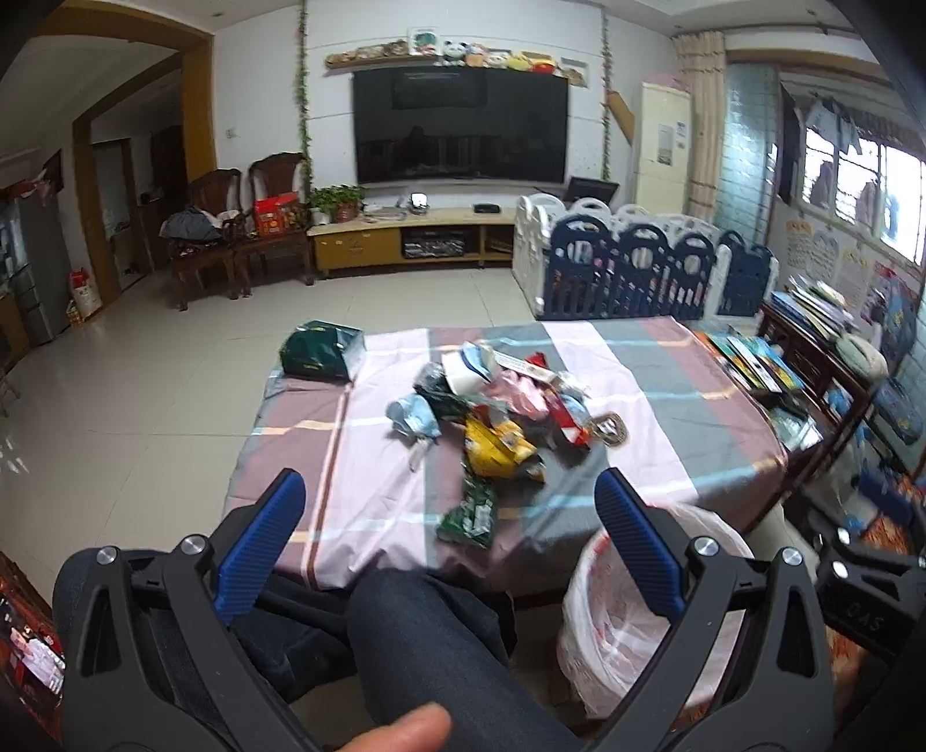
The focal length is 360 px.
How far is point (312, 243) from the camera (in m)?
2.308
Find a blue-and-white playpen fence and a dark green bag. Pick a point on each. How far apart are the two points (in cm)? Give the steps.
Blue-and-white playpen fence: pixel (637, 266), depth ≈ 168.8 cm
Dark green bag: pixel (322, 350), depth ≈ 64.3 cm
Gap across the image ≈ 137.9 cm
Depth gap = 168.8 − 64.3 = 104.5 cm
Distance = √(gap across the image² + depth gap²) = √(137.9² + 104.5²) = 173.0 cm
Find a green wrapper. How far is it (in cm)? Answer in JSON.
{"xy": [472, 512], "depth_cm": 39.9}
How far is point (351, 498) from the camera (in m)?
0.443
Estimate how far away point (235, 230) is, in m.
2.167
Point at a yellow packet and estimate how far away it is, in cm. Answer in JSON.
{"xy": [501, 449], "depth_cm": 40.8}
